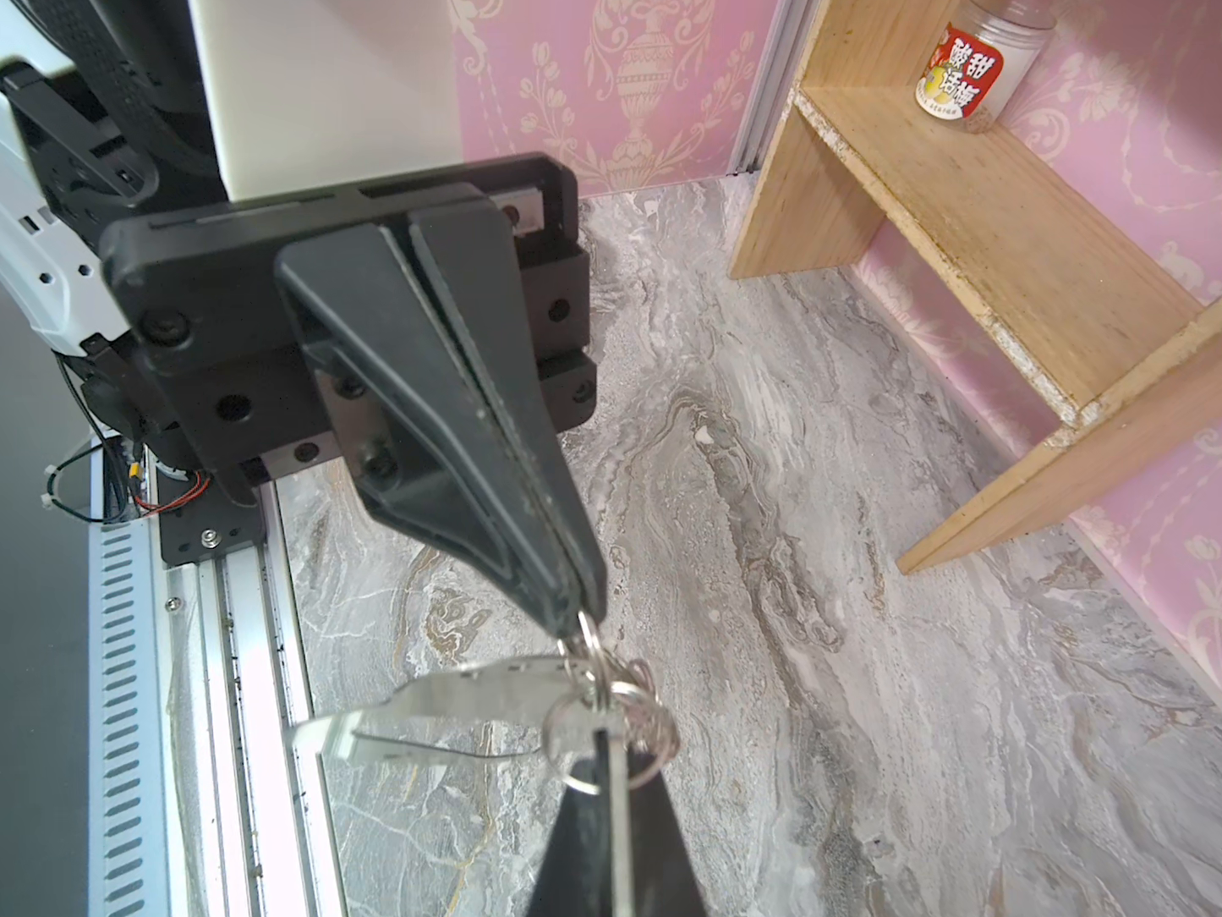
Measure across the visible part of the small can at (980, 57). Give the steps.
Real span ≈ 8.0 cm
Edges: (943, 33), (1019, 82)
Span in pixels = sqrt((1019 - 943)^2 + (82 - 33)^2) = 90 px
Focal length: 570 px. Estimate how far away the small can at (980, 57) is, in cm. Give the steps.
Distance = focal length * real span / span in pixels = 570 * 8.0 / 90 = 50.7 cm
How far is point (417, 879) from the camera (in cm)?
36.3
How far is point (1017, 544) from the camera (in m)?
0.570
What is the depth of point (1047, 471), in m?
0.399
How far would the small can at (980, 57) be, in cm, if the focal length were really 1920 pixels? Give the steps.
Distance = focal length * real span / span in pixels = 1920 * 8.0 / 90 = 170.7 cm
